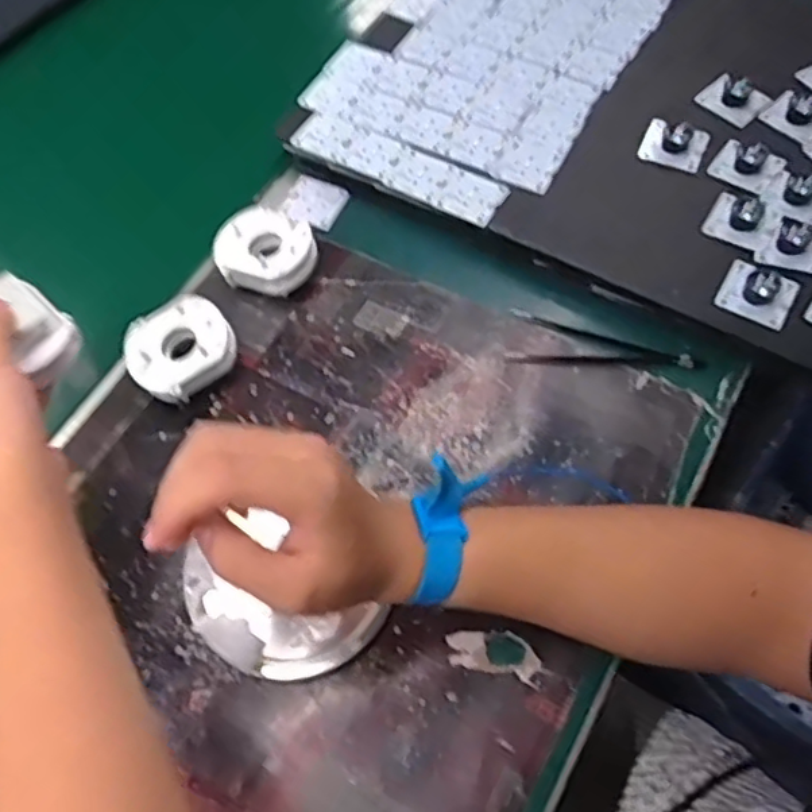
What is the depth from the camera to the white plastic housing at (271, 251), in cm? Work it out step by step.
Opposite edges: (211, 251), (318, 251)
Physical size across the view ≈ 7.9 cm
Size in the image = 318 − 211 = 107 px
Focal length ≈ 770 px
Distance from the camera = focal length × physical size / size in the image = 770 × 7.9 / 107 = 56.9 cm
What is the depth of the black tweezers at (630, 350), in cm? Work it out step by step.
Opposite edges: (511, 355), (703, 367)
Physical size across the view ≈ 13.5 cm
Size in the image = √((703 − 511)² + (367 − 355)²) = 192 px
Distance from the camera = focal length × physical size / size in the image = 770 × 13.5 / 192 = 54.1 cm
